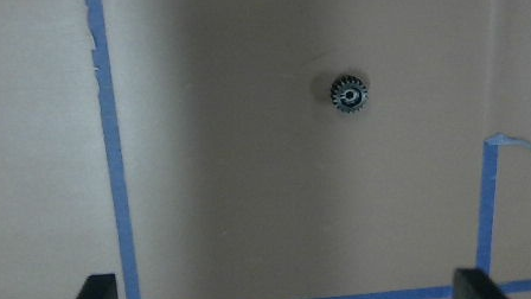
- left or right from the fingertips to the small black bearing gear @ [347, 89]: Right
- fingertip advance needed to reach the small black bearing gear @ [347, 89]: 0.180 m
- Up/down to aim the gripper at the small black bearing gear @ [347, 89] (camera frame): Up
